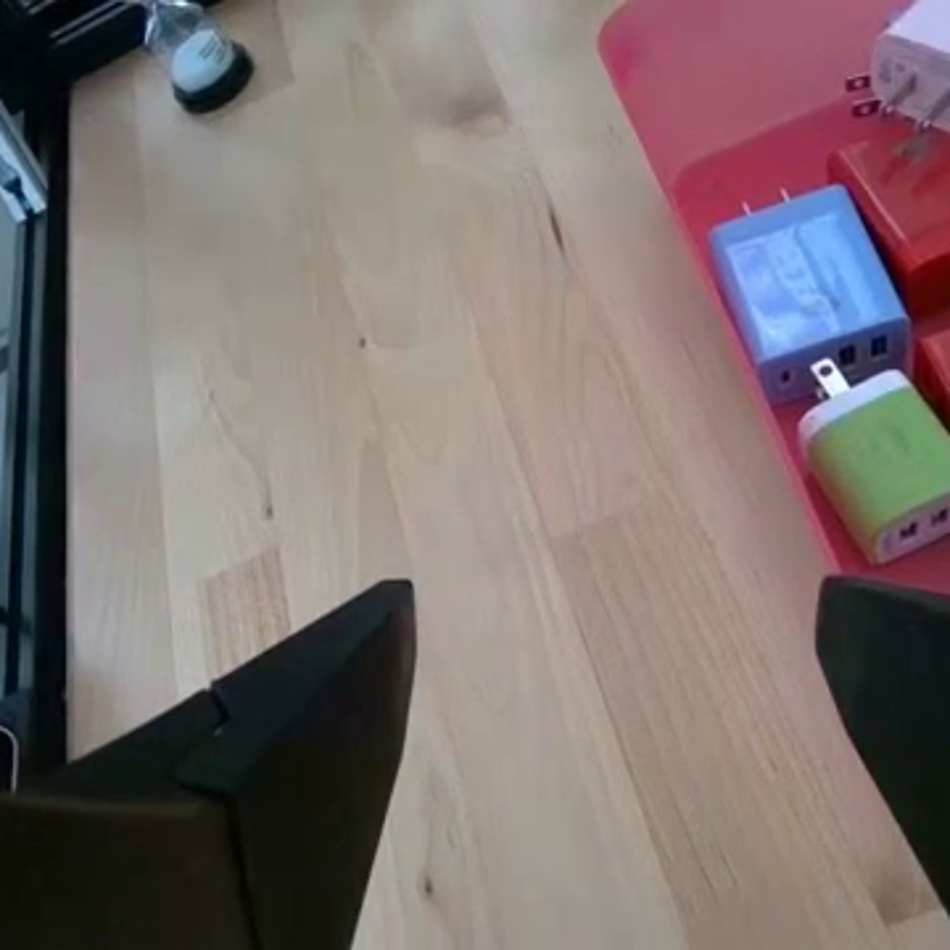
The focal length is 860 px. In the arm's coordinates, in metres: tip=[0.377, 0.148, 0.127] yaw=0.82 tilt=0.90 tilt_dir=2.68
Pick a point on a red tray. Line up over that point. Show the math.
Red tray: at (729, 67)
Spot straight below the gripper: (769, 780)
Gap right in the image ≈ 0.019 m, after correcting for the viewing angle (in raw pixels, the point is left of the landing spot)
Gap up in the image ≈ 0.236 m
Image right, in the arm's axes = (cos(yaw), sin(yaw)) = (cos(0.82), sin(0.82)) = (0.682, 0.731)
Image up, in the arm's axes = (-sin(yaw), cos(yaw)) = (-0.731, 0.682)
Move = gap right × image right + gap up × image up = 0.019 × (0.682, 0.731) + 0.236 × (-0.731, 0.682) = (-0.160, 0.175) m
New position = tip + move = (0.377, 0.148) + (-0.160, 0.175) = (0.217, 0.323) m
Distance to move = √((-0.160)² + 0.175²) = 0.237 m
Lined up already (within 0.02 m)? 0.237 ≥ 0.02, so no
